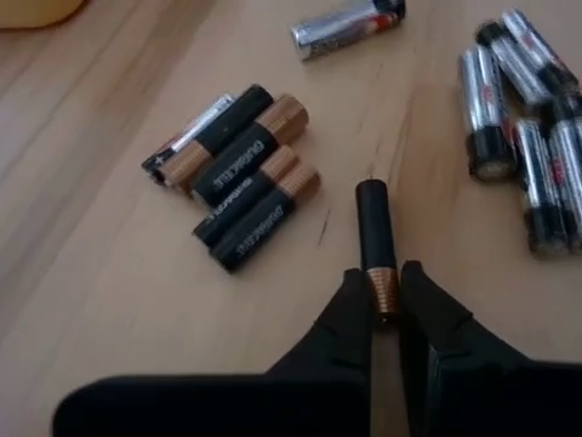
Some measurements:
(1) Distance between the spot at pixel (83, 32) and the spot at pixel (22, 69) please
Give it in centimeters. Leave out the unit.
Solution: 3.6
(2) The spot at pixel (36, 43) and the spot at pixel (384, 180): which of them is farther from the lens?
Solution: spot at pixel (36, 43)
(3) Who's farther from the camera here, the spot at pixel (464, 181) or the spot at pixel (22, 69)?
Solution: spot at pixel (22, 69)
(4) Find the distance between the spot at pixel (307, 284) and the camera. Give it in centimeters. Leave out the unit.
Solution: 11.8
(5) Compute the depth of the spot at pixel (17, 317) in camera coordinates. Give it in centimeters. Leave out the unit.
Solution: 13.9
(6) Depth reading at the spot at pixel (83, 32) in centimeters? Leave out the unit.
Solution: 22.3
